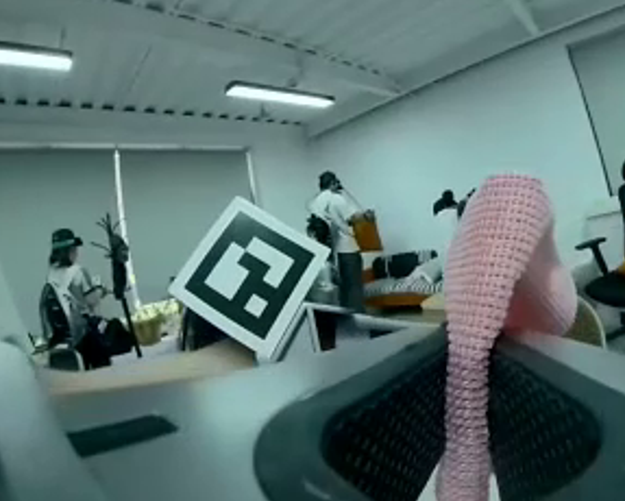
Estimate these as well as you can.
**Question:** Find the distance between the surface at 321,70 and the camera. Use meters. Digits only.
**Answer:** 3.015

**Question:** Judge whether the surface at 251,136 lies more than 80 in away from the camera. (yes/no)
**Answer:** Yes.

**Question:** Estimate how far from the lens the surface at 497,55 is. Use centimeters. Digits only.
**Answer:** 274.4

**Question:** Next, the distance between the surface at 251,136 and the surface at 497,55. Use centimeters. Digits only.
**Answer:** 345.2

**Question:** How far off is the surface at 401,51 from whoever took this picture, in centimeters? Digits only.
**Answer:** 293.8

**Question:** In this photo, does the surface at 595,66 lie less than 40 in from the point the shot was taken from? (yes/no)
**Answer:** No.

